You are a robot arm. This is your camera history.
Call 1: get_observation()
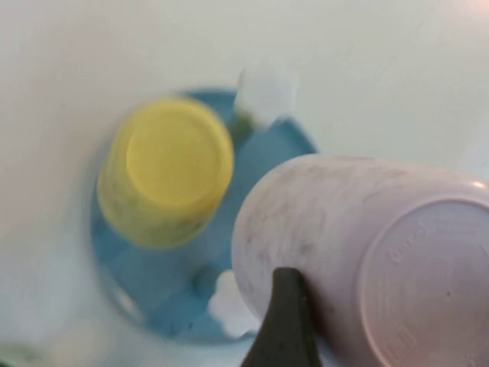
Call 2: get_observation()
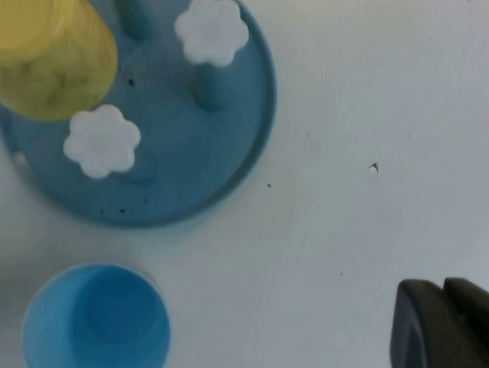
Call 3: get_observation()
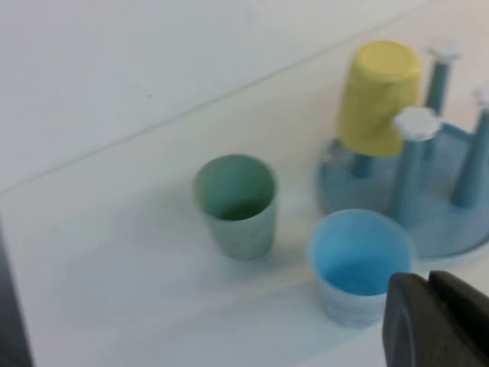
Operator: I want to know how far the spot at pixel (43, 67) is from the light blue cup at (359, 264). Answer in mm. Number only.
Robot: 379
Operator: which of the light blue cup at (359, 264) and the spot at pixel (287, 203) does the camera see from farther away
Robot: spot at pixel (287, 203)
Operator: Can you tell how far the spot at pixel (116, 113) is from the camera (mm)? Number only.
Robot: 575
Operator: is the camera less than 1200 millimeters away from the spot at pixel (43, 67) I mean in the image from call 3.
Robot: Yes
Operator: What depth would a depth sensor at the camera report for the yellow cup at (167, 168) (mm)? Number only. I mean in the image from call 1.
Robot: 218
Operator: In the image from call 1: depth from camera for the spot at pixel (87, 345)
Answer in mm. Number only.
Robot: 348
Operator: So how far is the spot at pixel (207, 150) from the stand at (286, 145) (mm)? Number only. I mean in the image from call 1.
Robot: 185
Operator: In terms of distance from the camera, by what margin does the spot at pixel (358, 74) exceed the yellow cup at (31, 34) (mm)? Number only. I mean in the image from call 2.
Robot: 175
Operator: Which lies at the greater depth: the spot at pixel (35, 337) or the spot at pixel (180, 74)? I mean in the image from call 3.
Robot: spot at pixel (180, 74)
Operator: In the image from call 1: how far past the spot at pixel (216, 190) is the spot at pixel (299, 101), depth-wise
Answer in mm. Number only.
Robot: 187
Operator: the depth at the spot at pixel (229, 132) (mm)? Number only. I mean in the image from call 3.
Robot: 593
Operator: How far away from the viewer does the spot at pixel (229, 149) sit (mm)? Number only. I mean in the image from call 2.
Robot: 397
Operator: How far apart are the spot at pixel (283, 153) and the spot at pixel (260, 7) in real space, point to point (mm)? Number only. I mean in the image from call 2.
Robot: 113
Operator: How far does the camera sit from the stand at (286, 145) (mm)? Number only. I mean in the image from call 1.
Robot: 400
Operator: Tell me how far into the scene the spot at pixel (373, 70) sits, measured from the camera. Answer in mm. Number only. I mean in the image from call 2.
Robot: 416
